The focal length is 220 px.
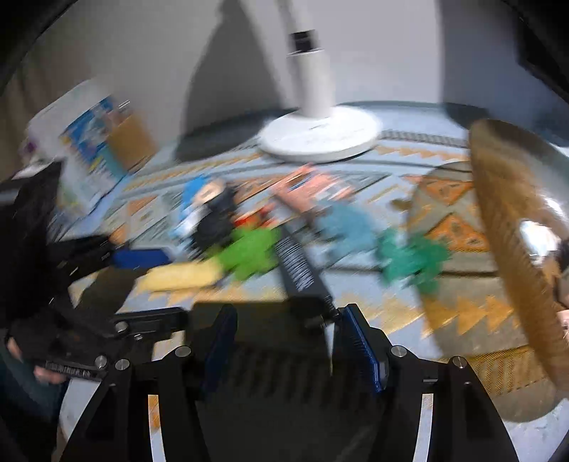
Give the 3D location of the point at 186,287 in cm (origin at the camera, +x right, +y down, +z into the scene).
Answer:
(-7.9, 2.8, 15.9)

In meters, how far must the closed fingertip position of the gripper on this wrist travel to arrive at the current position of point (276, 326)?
0.013

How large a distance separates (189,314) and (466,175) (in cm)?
29.8

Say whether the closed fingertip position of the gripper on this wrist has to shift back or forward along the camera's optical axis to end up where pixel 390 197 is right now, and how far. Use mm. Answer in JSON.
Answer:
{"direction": "forward", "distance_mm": 42}

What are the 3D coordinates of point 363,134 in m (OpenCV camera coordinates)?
(0.086, -0.132, 0.211)

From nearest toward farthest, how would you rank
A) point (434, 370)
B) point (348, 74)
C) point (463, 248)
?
point (434, 370) < point (463, 248) < point (348, 74)

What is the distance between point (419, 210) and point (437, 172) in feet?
0.231

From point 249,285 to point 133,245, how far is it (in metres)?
0.178

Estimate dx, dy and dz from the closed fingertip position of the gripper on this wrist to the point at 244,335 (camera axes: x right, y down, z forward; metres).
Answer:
(-0.028, 0.017, 0.002)

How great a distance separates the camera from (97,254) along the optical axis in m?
0.133

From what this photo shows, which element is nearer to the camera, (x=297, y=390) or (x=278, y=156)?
(x=297, y=390)

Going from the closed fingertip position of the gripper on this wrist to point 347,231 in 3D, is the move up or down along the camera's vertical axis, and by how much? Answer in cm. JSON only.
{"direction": "up", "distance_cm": 5.0}

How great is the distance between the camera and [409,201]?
16.3 cm

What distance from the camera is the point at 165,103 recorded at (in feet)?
1.065

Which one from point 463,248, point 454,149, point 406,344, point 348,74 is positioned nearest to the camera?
point 406,344

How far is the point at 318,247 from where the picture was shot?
0.520 feet

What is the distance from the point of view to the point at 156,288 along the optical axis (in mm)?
165

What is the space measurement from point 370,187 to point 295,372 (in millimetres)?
163

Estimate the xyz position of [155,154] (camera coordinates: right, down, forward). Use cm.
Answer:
(-30.5, -22.8, 40.7)

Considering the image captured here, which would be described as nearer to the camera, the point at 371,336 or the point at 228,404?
the point at 371,336

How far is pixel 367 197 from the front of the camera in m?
0.176

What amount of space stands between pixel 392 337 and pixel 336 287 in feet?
0.158

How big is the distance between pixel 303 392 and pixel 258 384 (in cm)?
2.7

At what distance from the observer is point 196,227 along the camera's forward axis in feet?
0.546

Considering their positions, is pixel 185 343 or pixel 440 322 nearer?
pixel 440 322

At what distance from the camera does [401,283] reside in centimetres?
12.7

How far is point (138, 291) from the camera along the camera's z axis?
17.5 centimetres
